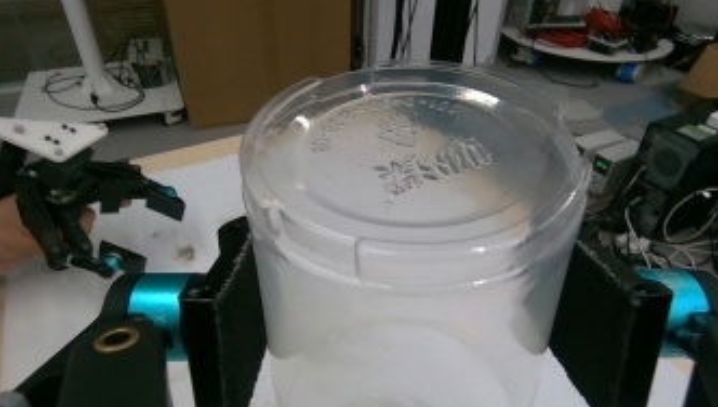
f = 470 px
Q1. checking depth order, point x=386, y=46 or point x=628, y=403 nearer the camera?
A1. Point x=628, y=403.

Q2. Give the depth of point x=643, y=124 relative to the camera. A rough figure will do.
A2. 2.2 m.

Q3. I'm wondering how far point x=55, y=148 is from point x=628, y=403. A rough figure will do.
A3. 0.4 m.

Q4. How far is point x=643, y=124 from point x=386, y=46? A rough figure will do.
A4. 1.3 m.

